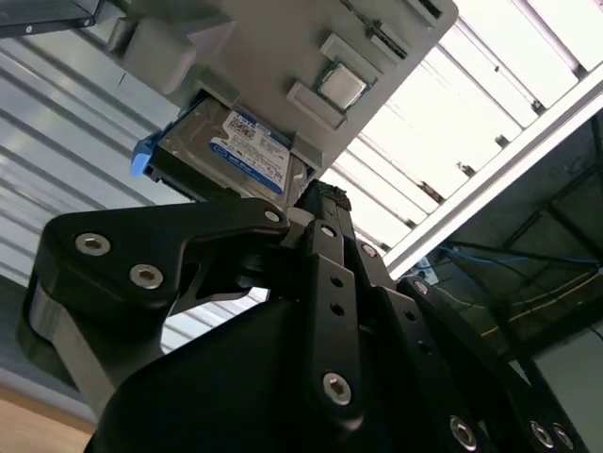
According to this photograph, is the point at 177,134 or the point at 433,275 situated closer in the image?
the point at 177,134

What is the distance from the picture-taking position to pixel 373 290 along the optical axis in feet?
0.352

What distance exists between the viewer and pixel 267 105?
13.34 inches

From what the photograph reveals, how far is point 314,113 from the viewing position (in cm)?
33.3

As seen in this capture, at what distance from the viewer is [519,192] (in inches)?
50.53

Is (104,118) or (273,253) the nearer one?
(273,253)

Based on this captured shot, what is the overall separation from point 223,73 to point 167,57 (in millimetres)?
141

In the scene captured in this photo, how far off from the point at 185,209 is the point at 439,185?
1.101 ft

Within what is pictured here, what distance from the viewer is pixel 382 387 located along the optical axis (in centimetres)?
8.2

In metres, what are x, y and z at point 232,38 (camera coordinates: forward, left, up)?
(0.312, 0.057, 0.156)

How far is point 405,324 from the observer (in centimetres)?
9.2

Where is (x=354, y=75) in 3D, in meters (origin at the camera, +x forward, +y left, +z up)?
(0.312, -0.046, 0.124)

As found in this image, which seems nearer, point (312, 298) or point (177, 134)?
point (312, 298)

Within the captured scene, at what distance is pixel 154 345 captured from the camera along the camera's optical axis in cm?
7.4

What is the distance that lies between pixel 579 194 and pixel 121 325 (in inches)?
61.48

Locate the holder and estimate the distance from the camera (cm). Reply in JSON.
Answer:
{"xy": [284, 66], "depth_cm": 32.1}

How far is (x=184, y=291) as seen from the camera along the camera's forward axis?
3.84 inches

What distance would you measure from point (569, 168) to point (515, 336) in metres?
0.724
